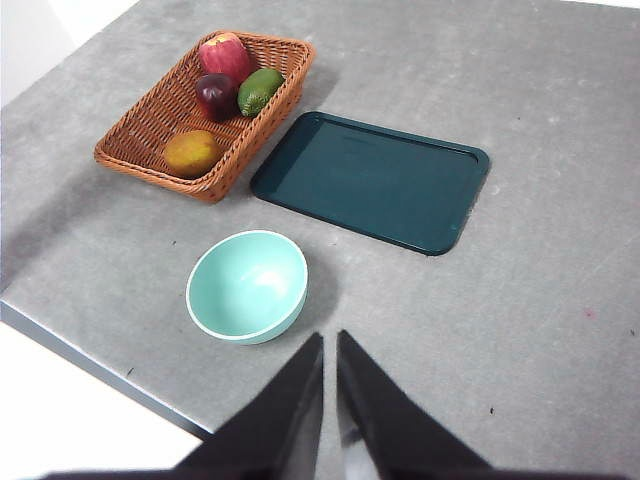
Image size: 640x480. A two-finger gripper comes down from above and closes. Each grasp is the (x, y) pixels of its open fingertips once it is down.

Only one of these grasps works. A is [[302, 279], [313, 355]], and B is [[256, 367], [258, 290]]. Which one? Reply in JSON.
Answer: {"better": "B", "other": "finger_hits_object"}

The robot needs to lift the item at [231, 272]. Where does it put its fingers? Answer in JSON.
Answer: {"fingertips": [[199, 353], [253, 283]]}

